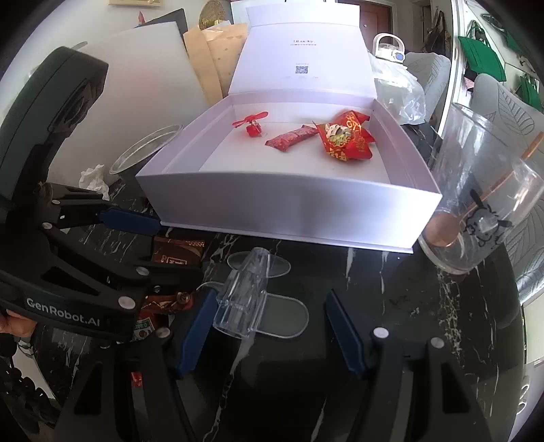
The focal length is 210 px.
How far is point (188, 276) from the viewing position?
119 millimetres

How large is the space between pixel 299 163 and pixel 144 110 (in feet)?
0.870

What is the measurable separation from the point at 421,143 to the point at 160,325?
0.404 metres

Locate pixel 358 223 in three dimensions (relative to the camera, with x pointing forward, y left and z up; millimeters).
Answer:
(130, -58, 8)

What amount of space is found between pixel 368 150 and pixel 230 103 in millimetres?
214

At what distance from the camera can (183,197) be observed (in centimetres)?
14.5

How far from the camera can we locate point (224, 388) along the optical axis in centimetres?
9.6

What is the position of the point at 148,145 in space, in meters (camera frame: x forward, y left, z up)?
(0.220, 0.160, 0.118)

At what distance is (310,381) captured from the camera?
9.5cm

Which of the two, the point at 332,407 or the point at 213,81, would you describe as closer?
the point at 332,407

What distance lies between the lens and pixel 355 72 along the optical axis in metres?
0.225

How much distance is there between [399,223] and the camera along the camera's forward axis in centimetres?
12.0

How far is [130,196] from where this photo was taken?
225mm

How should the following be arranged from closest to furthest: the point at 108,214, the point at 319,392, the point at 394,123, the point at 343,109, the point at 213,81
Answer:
1. the point at 319,392
2. the point at 108,214
3. the point at 394,123
4. the point at 343,109
5. the point at 213,81

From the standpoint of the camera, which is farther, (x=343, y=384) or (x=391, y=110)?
(x=391, y=110)

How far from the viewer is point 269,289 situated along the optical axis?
134mm

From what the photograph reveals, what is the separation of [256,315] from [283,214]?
0.220ft

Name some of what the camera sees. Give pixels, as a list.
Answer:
- clear plastic stand (243, 298)
